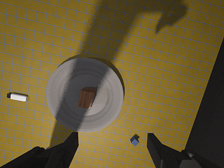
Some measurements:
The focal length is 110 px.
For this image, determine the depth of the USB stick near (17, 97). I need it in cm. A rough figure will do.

~30 centimetres.

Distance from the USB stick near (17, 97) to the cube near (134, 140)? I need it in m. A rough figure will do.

~0.36 metres.

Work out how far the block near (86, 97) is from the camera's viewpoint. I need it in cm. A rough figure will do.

~26 centimetres.

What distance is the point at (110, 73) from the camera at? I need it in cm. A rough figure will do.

~29 centimetres.

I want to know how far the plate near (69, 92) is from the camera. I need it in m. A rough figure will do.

~0.31 metres.

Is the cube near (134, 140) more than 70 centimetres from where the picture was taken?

No.

